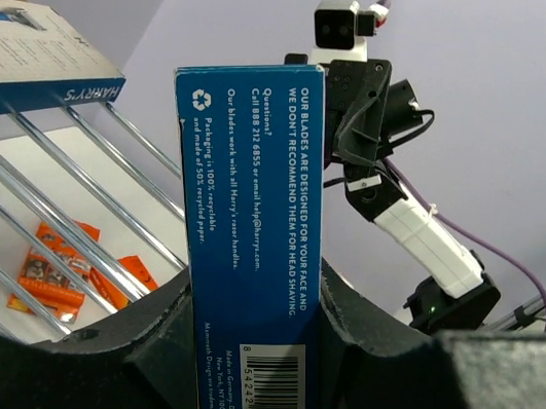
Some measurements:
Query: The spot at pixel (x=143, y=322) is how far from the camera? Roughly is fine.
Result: Looks like 8 centimeters.
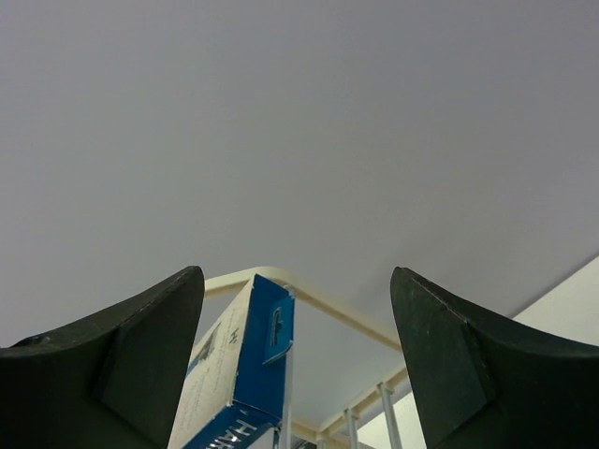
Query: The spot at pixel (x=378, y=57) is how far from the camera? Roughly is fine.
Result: Looks like 35 centimeters.
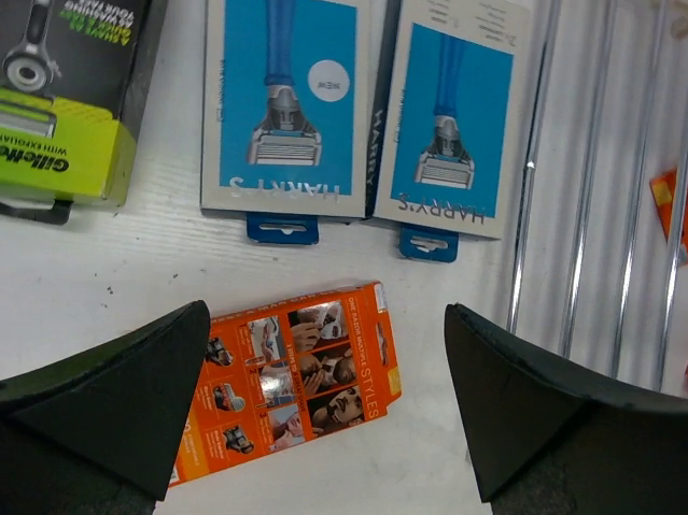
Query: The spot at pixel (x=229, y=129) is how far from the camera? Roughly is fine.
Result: Looks like 27 centimeters.
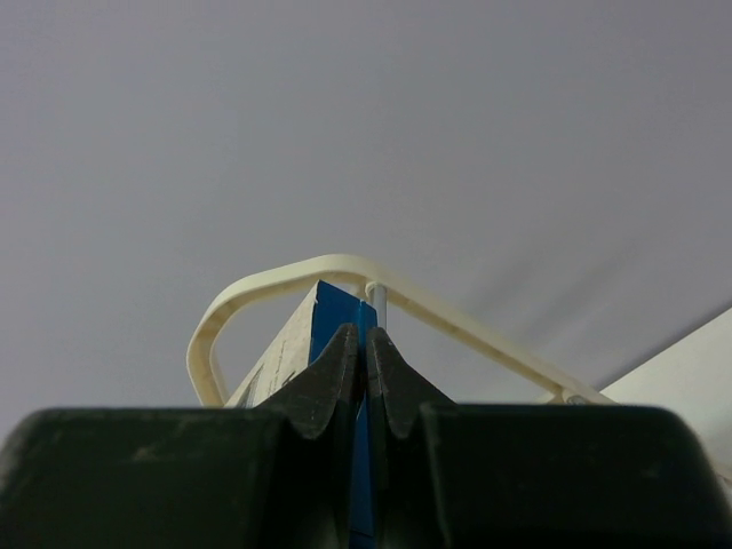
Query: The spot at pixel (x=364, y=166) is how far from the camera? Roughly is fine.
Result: Looks like 36 centimeters.
